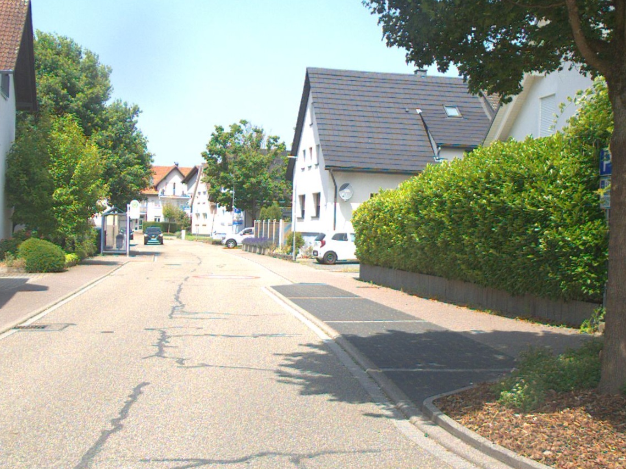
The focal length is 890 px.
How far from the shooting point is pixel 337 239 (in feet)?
135

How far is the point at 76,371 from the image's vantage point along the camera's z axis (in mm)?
9882

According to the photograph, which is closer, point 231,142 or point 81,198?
point 81,198

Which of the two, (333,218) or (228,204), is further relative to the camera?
(228,204)

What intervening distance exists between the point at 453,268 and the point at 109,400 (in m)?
12.8

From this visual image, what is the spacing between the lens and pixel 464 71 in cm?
995

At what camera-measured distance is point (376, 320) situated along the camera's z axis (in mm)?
15683

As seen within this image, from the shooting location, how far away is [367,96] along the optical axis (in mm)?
47598

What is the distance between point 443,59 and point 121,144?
1791 inches

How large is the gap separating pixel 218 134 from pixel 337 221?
3729cm

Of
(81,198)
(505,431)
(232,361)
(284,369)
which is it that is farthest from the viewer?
(81,198)

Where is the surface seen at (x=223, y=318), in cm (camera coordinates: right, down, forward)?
(-162, 146, 1604)

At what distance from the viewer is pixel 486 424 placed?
6778 millimetres

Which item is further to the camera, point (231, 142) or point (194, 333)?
point (231, 142)

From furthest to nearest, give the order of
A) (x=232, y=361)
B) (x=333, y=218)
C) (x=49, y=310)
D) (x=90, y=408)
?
(x=333, y=218) → (x=49, y=310) → (x=232, y=361) → (x=90, y=408)

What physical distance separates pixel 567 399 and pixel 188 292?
16190 mm

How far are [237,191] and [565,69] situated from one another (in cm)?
7126

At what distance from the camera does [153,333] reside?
539 inches

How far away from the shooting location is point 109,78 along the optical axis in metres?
51.9

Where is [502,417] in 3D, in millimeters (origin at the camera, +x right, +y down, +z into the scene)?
(1479, 1366, 6998)

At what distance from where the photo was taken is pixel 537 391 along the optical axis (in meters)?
7.26

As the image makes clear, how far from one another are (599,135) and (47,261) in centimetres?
2080

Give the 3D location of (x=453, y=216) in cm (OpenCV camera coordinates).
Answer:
(302, -38, 1916)
